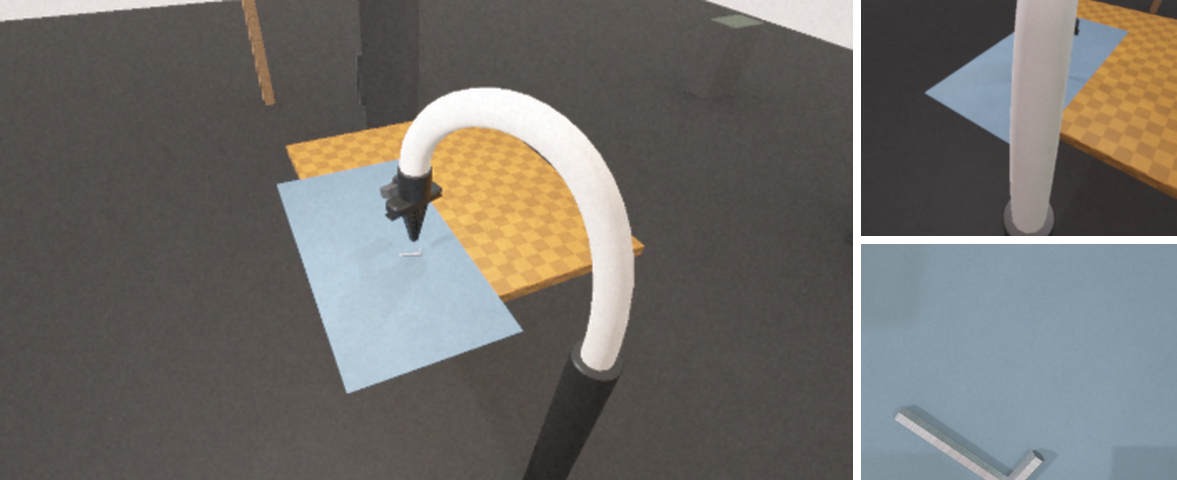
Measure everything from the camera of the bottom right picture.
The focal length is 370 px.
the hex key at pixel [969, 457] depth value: 4.9 inches
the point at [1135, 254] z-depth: 4.5 inches
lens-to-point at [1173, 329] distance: 4.7 inches
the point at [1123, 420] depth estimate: 5.0 inches
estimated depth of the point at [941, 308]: 4.6 inches
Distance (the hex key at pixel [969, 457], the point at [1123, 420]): 2.2 inches
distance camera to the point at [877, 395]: 4.9 inches
